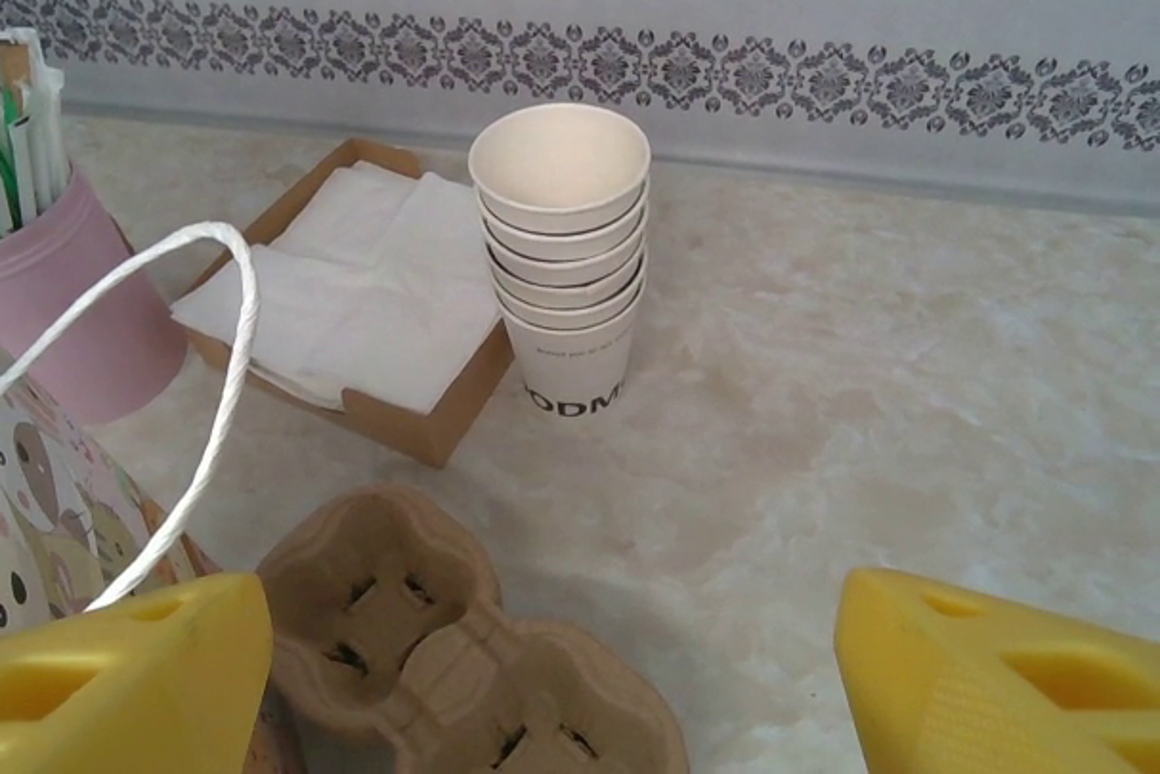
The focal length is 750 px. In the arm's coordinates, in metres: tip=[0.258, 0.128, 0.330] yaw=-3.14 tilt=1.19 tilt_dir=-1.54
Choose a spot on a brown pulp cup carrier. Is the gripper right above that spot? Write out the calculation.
Brown pulp cup carrier: pixel (534, 715)
Spot straight below the gripper: below the image
Gap right in the image ≈ -0.027 m
Gap up in the image ≈ 0.060 m
Image right, in the arm's axes = (cos(yaw), sin(yaw)) = (cos(-3.14), sin(-3.14)) = (-1.000, -0.002)
Image up, in the arm's axes = (-sin(yaw), cos(yaw)) = (0.002, -1.000)
Move = gap right · image right + gap up · image up = -0.027 · (-1.000, -0.002) + 0.060 · (0.002, -1.000) = (0.027, -0.060) m
New position = tip + move = (0.258, 0.128) + (0.027, -0.060) = (0.285, 0.068) m
Length of the move = √(0.027² + (-0.060)²) = 0.066 m
Lined up (within 0.02 m)? 0.066 ≥ 0.02, so no
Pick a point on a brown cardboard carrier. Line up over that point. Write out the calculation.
Brown cardboard carrier: pixel (427, 438)
Spot straight below the gripper: below the image
Gap right in the image ≈ -0.092 m
Gap up in the image ≈ 0.213 m
Image right, in the arm's axes = (cos(yaw), sin(yaw)) = (cos(-3.14), sin(-3.14)) = (-1.000, -0.002)
Image up, in the arm's axes = (-sin(yaw), cos(yaw)) = (0.002, -1.000)
Move = gap right · image right + gap up · image up = -0.092 · (-1.000, -0.002) + 0.213 · (0.002, -1.000) = (0.092, -0.213) m
New position = tip + move = (0.258, 0.128) + (0.092, -0.213) = (0.350, -0.085) m
Length of the move = √(0.092² + (-0.213)²) = 0.232 m
Lined up before the move (within 0.02 m)? 0.232 ≥ 0.02, so no
